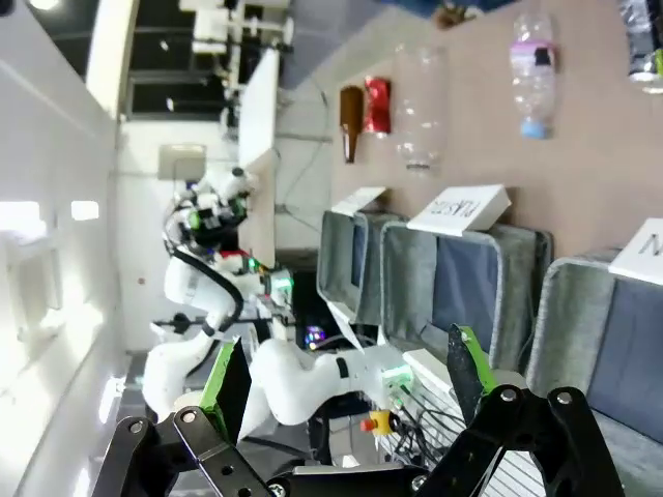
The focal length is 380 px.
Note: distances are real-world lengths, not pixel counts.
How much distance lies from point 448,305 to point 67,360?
376.3 cm

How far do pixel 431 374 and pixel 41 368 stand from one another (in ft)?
10.78

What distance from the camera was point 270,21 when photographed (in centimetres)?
400.0

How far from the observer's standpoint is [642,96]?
0.933ft

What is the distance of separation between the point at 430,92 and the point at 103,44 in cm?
495.4

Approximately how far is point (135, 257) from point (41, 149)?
2624 millimetres

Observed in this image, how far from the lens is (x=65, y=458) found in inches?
90.33

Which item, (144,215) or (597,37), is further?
(144,215)

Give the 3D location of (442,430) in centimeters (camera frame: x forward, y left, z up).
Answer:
(84.1, -26.4, -43.4)

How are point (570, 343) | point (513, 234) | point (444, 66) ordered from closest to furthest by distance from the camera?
point (570, 343) < point (513, 234) < point (444, 66)

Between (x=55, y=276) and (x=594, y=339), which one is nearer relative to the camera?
(x=594, y=339)

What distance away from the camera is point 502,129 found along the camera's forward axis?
49.8 cm

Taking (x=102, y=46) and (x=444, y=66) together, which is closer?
(x=444, y=66)

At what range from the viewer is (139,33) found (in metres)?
3.94

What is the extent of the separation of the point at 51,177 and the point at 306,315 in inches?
110.10

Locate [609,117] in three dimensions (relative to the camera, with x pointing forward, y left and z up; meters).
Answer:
(0.332, -0.316, 0.160)

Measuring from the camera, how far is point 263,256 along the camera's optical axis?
2169 millimetres

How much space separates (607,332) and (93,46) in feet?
17.89

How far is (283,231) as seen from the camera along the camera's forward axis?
227.4 centimetres

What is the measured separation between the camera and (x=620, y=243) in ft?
1.10

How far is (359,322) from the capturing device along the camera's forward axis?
0.74 metres

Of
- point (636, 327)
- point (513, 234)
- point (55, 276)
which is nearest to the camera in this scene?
point (636, 327)

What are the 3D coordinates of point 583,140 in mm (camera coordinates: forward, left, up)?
(372, -299, 140)
